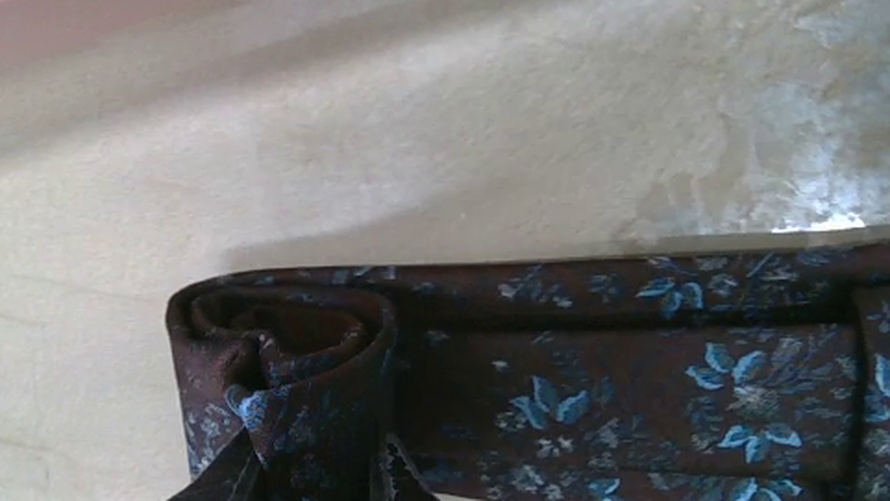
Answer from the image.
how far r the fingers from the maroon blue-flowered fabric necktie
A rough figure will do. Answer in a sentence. The Euclidean distance from the gripper fingertips to the maroon blue-flowered fabric necktie is 8 cm.
